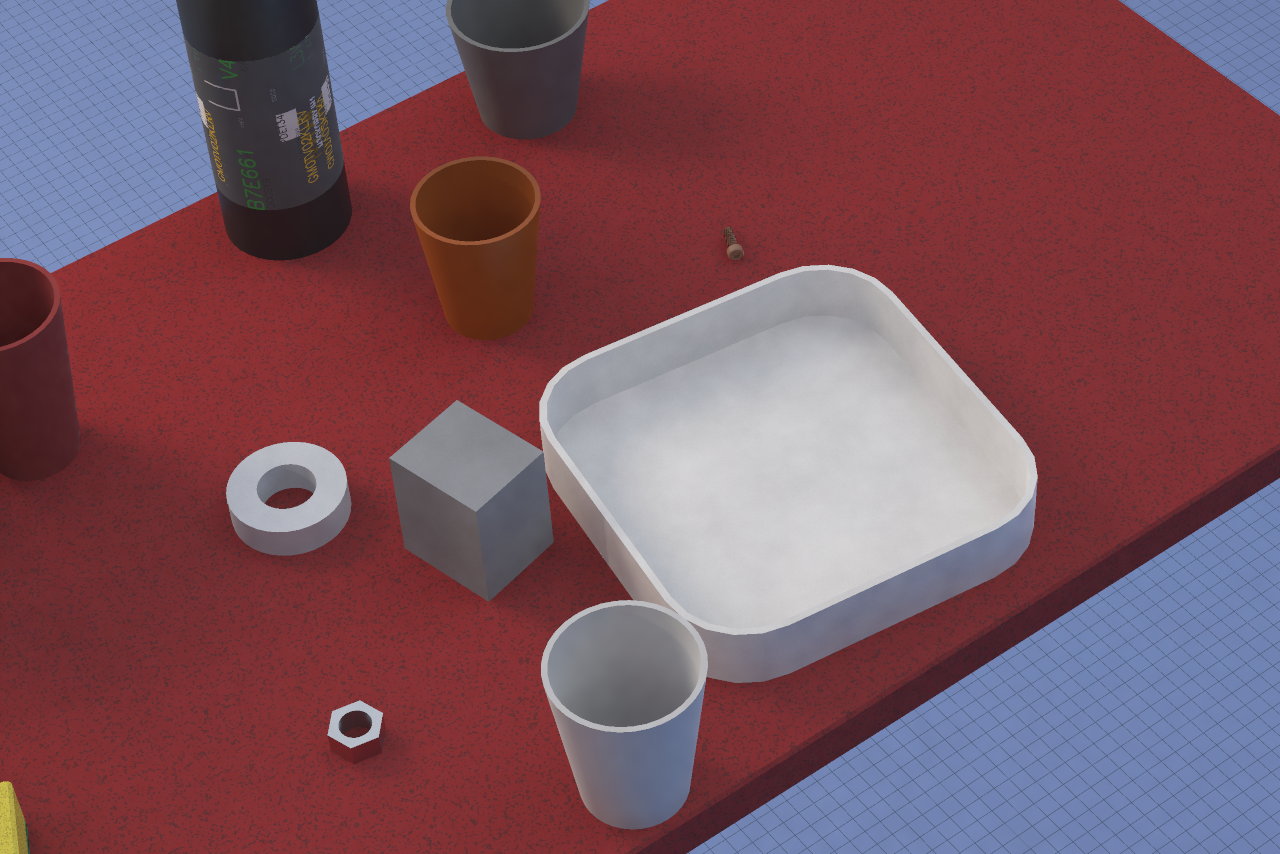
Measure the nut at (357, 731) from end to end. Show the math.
Real size ~ 2.9 cm
Edges: (329, 743), (384, 721)
Size in pixels = sqrt((384 - 329)**2 + (743 - 721)**2) = 59 px
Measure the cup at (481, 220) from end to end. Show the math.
Real size ~ 10.0 cm
Edges: (461, 159), (517, 329)
Size in pixels = sqrt((517 - 461)**2 + (329 - 159)**2) = 179 px
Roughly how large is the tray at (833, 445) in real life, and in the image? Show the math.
Real size ~ 21.9 cm
Edges: (601, 554), (970, 381)
Size in pixels = sqrt((970 - 601)**2 + (554 - 381)**2) = 408 px
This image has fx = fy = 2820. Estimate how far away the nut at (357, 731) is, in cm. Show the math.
Depth = focal length * real size / size in pixels = 2820 * 2.9 / 59 = 138.6 cm
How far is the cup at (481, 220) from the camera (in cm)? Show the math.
Depth = focal length * real size / size in pixels = 2820 * 10.0 / 179 = 157.5 cm
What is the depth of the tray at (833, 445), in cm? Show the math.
Depth = focal length * real size / size in pixels = 2820 * 21.9 / 408 = 151.4 cm
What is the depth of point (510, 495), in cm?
143.2
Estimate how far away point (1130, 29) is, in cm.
175.3
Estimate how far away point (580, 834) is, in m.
1.362
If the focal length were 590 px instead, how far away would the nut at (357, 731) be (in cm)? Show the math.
Depth = focal length * real size / size in pixels = 590 * 2.9 / 59 = 29.0 cm
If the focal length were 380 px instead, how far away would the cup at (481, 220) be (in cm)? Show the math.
Depth = focal length * real size / size in pixels = 380 * 10.0 / 179 = 21.2 cm
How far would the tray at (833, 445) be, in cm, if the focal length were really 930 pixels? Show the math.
Depth = focal length * real size / size in pixels = 930 * 21.9 / 408 = 49.9 cm
